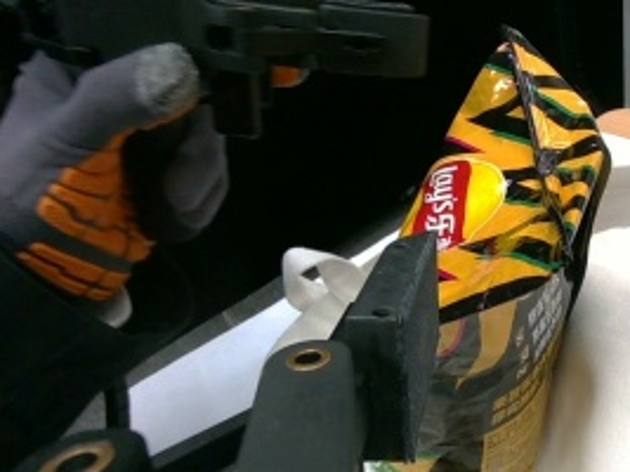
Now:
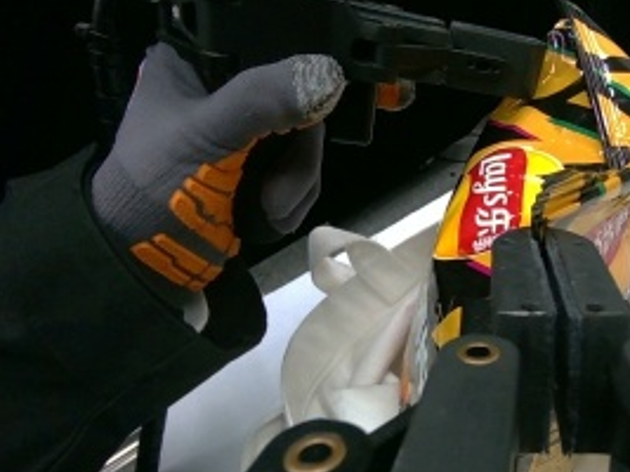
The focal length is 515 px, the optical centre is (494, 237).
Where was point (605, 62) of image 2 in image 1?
[537, 79]
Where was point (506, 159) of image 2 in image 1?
[452, 170]
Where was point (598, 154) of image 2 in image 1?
[530, 159]
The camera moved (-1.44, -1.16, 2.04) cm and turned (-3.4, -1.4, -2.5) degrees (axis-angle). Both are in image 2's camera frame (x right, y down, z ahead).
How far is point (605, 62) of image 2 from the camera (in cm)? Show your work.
Same point in image 1: (537, 79)
Lens distortion: small
Without the rotation = (537, 79) rotated by (3.4, 1.4, 2.5) degrees = (558, 47)
Disparity in x = 558 - 605 = -47 px
Pixels from centre = 558 - 494 = 64 px
Depth = (focal length × move right - pixels from centre × move ahead) / disparity = (515 × (-1.44) - 64 × 2.04) / (-47) = (-741.6 - 130.56) / (-47) = -872.16 / (-47) = 18.6 cm
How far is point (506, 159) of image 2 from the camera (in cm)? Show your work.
Same point in image 1: (452, 170)
Lens distortion: small
Without the rotation = (452, 170) rotated by (3.4, 1.4, 2.5) degrees = (468, 137)
Disparity in x = 468 - 506 = -38 px
Pixels from centre = 468 - 494 = -26 px
Depth = (focal length × move right - pixels from centre × move ahead) / disparity = (515 × (-1.44) - (-26) × 2.04) / (-38) = (-741.6 - (-53.04)) / (-38) = -688.56 / (-38) = 18.1 cm
